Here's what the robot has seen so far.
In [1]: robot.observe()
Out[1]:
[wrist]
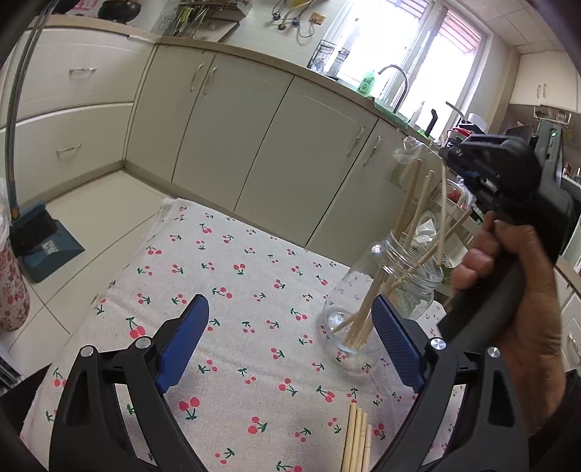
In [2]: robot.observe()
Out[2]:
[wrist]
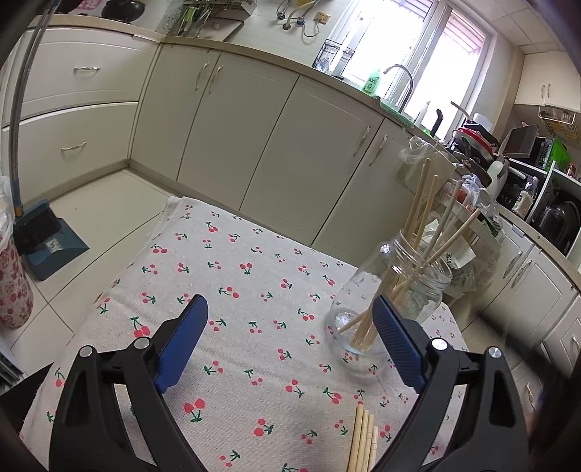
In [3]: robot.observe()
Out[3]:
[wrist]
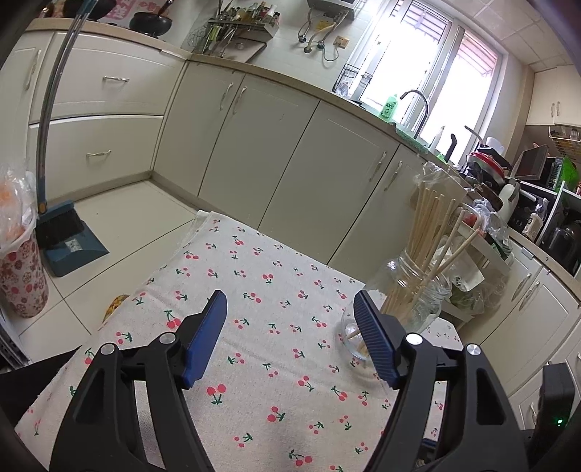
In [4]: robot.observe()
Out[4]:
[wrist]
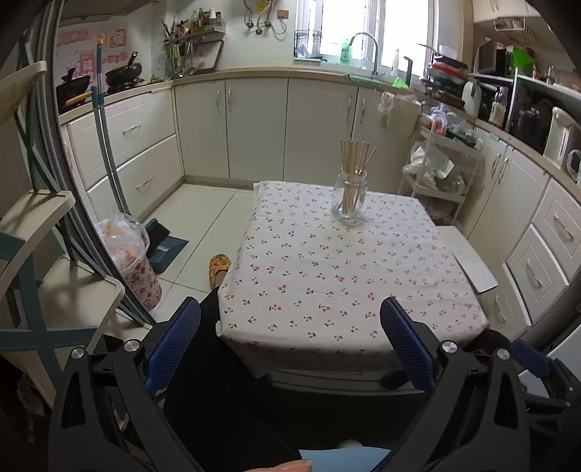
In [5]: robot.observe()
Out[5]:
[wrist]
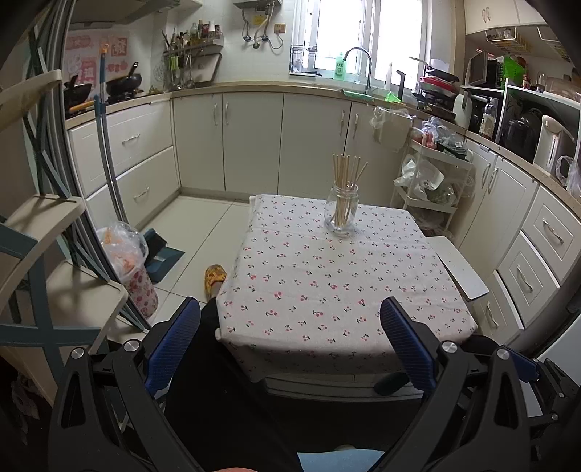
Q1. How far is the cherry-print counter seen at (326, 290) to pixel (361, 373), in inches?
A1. 7.0

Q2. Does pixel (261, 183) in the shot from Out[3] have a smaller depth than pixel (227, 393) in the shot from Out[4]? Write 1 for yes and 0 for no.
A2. 0

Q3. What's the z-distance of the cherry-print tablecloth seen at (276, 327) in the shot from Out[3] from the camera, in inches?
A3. 8.1

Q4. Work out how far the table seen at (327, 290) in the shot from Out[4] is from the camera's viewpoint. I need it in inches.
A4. 15.2

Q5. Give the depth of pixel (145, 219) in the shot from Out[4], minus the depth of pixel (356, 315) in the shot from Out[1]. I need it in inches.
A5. 38.7

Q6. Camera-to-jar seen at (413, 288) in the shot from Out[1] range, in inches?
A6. 6.2

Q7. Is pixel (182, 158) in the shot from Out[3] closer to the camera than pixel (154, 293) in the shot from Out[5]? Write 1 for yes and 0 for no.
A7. 0

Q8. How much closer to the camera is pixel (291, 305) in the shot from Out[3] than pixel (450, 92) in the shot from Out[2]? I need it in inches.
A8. 32.0

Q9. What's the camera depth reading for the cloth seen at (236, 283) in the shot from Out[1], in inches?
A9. 8.5

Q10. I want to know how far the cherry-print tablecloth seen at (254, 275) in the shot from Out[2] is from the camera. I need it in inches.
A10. 9.0

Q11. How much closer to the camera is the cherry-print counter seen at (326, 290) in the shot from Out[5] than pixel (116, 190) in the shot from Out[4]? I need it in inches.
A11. 8.8

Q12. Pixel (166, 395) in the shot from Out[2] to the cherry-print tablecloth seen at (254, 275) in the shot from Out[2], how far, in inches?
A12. 5.9

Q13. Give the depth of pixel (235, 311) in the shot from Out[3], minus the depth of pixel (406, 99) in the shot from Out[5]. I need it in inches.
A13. -45.4

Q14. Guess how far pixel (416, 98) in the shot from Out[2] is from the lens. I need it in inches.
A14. 45.1

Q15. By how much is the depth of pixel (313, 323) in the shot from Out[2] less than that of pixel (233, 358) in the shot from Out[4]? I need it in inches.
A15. 4.0

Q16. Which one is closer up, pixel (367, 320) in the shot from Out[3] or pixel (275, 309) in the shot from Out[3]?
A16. pixel (367, 320) in the shot from Out[3]

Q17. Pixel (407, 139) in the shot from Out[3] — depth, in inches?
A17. 29.6

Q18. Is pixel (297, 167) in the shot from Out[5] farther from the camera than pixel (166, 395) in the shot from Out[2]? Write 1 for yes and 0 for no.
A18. 1

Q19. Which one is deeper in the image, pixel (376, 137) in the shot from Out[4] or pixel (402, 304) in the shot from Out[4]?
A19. pixel (376, 137) in the shot from Out[4]

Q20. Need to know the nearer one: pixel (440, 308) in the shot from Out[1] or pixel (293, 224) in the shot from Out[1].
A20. pixel (440, 308) in the shot from Out[1]

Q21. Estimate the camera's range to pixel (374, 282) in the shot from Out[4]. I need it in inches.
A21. 15.9

